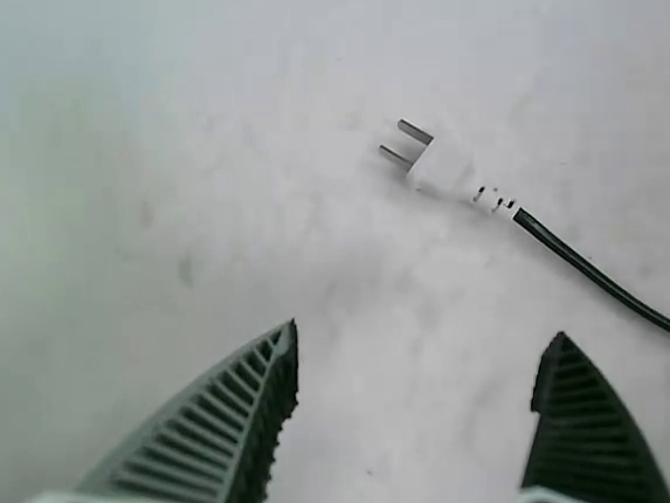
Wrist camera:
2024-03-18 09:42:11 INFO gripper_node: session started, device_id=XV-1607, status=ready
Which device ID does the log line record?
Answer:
The log line records the device ID XV-1607.
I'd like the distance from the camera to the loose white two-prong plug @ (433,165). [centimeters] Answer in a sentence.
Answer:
The loose white two-prong plug @ (433,165) lies at roughly 17 cm from the camera.
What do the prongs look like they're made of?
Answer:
Metal
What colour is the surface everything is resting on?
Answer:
Whitish grey
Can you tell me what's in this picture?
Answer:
A white two-prong plug on a dark cord lies on a pale surface, with two dark ribbed gripper fingers reaching in from the bottom.
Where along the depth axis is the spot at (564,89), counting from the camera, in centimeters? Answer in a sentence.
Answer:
The range from the camera to the spot at (564,89) is 18 cm.
